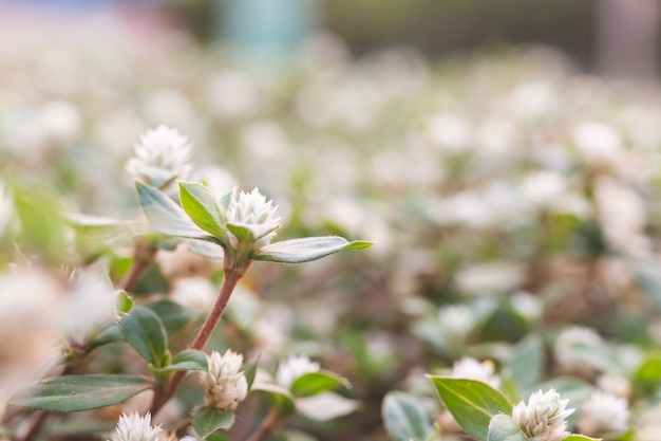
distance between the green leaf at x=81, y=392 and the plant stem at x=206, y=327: 4 cm.
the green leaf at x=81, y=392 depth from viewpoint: 30 cm.
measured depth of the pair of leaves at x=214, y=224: 30 cm.
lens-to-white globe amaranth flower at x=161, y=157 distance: 34 cm.
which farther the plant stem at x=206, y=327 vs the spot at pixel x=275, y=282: The spot at pixel x=275, y=282.
